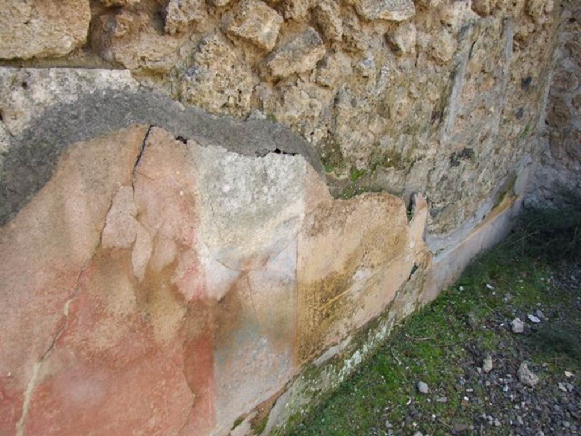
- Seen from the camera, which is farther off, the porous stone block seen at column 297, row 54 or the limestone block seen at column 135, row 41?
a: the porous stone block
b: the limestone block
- a
